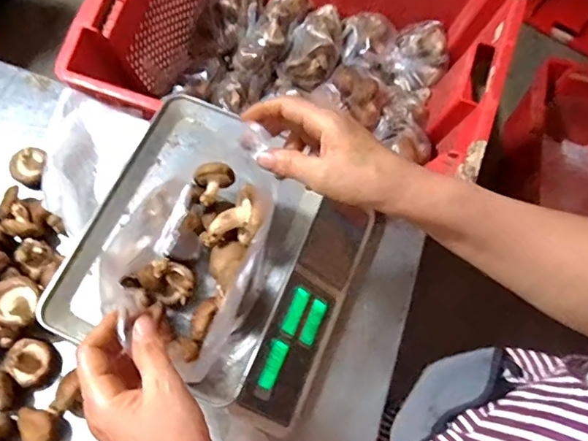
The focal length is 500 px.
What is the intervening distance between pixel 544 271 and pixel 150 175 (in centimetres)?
43.7

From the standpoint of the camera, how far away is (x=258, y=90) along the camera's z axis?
0.941 metres

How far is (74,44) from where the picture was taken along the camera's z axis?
69.6 cm

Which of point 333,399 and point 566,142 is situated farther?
point 566,142

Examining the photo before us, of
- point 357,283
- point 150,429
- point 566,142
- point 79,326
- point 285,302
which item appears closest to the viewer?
point 150,429

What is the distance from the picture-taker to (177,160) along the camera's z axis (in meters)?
0.615

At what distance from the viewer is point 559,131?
1557 millimetres

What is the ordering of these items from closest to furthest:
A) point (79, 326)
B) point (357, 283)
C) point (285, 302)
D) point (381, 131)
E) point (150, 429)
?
point (150, 429) → point (79, 326) → point (285, 302) → point (357, 283) → point (381, 131)

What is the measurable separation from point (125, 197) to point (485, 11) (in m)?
0.613

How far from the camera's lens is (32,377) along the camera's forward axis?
0.587 metres

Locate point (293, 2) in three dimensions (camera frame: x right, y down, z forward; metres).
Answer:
(-0.002, -0.401, 0.908)

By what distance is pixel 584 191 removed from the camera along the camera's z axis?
151.4 cm

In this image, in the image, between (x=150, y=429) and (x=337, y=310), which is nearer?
(x=150, y=429)

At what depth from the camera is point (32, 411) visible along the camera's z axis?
571mm

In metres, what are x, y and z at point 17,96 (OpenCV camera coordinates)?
(-0.418, -0.188, 0.732)

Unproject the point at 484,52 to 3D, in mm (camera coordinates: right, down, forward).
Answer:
(272, -241, 720)

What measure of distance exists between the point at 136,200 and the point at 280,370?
0.266 m

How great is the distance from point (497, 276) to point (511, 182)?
130.2cm

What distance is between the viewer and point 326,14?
2.897 ft

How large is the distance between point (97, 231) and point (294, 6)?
58.2 cm

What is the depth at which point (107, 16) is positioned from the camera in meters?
0.710

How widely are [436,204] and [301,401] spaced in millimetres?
332
